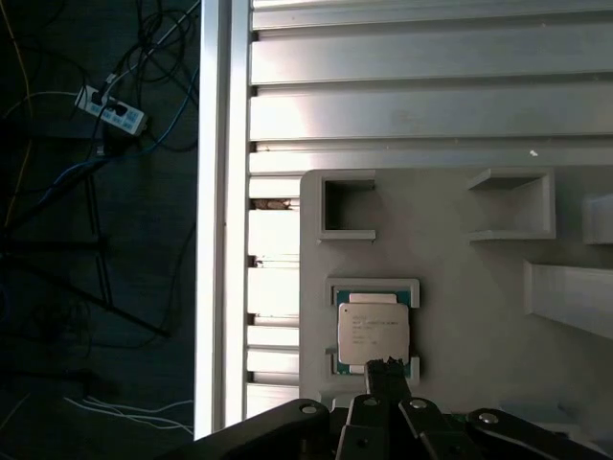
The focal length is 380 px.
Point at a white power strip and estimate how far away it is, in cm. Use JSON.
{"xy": [132, 122], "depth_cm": 112.1}
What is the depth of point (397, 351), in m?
0.23
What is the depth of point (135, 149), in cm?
114.2
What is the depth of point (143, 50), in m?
1.14
